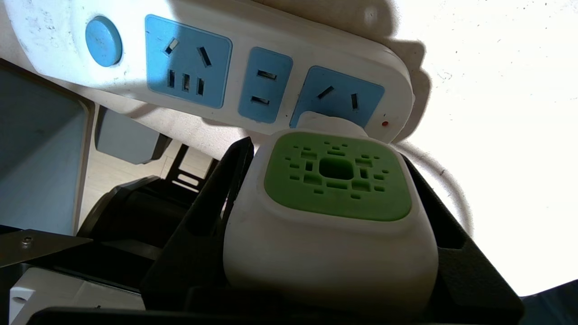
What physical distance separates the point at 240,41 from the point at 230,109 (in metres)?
0.04

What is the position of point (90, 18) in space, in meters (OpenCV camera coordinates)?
(-0.090, -0.066, 0.130)

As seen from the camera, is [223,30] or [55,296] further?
[55,296]

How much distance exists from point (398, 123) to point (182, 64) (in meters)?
0.11

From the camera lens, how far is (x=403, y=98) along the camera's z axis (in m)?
0.14

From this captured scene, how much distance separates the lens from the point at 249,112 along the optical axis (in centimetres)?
15.3

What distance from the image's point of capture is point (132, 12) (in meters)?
0.13

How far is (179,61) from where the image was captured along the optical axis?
138 millimetres

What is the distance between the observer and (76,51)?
139mm

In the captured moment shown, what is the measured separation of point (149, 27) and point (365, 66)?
99 millimetres

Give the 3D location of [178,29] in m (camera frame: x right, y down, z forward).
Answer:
(-0.050, -0.061, 0.130)

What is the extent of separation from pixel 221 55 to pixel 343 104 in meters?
0.06

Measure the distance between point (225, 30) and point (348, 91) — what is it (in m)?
0.06

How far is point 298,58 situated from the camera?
133mm

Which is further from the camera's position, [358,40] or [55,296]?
[55,296]

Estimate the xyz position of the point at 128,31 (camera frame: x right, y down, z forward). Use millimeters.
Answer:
(-74, -61, 132)

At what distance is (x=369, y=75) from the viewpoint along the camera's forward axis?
0.445 ft

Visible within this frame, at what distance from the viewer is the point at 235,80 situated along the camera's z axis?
0.14 metres

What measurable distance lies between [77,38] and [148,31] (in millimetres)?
34

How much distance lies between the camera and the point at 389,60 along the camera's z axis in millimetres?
137
